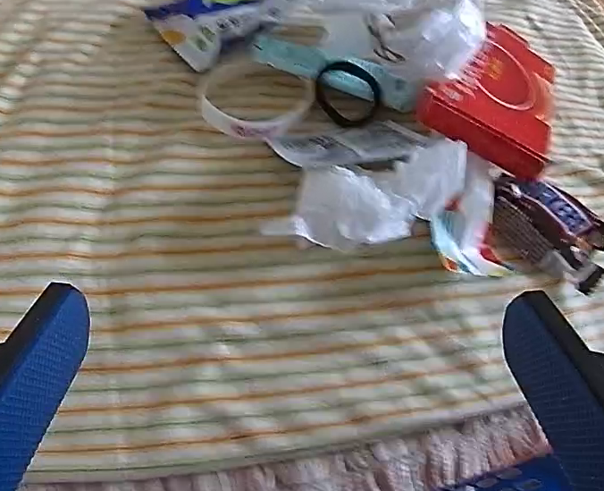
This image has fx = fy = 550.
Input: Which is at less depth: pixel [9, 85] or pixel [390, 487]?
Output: pixel [390, 487]
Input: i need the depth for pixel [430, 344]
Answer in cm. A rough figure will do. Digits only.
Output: 26
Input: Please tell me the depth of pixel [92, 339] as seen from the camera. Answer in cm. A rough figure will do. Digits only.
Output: 23
